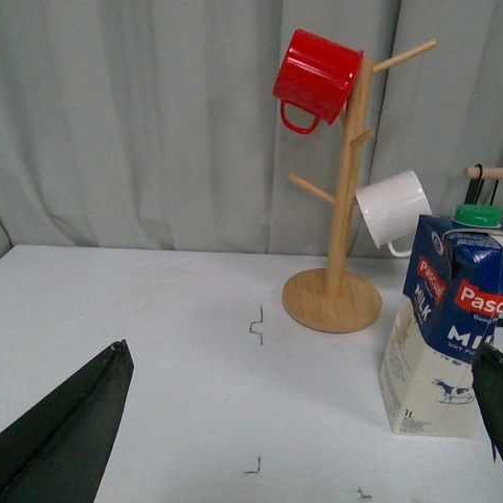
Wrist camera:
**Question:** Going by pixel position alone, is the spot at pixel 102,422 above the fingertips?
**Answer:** No.

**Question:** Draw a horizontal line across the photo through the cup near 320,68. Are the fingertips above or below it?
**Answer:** Below.

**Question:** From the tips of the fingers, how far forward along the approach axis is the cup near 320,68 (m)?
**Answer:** Approximately 0.327 m.

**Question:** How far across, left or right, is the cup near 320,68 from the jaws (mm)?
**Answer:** Right by 49 mm.

